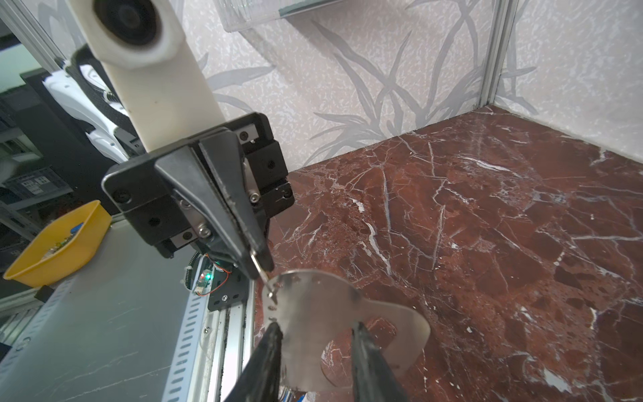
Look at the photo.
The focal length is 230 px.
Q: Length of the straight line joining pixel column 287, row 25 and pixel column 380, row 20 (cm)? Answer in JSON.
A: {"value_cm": 22.7}
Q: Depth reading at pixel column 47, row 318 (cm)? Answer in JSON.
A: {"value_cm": 48.3}
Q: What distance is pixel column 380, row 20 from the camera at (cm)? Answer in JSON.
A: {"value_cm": 54.9}
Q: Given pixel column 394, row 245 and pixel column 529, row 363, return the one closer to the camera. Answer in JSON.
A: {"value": "pixel column 529, row 363"}
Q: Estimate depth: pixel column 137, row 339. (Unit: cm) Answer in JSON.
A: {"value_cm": 39.0}
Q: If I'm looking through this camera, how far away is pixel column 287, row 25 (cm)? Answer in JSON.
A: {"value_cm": 52.6}
